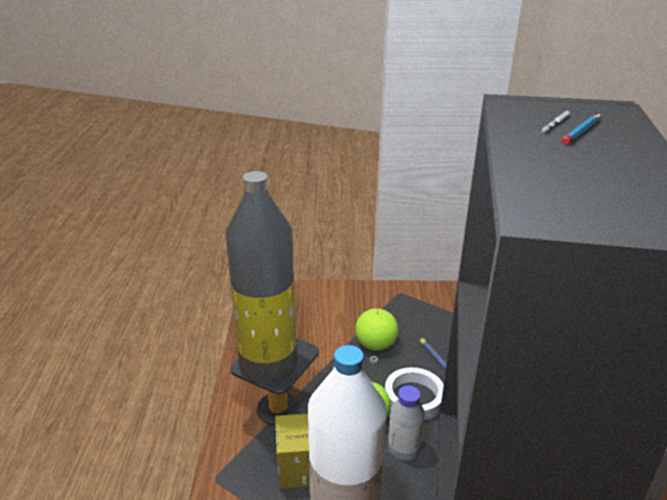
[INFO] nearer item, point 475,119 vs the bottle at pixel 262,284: The bottle at pixel 262,284.
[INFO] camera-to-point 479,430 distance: 541 mm.
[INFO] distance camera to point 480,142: 724 mm.
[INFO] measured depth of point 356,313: 1208 mm.
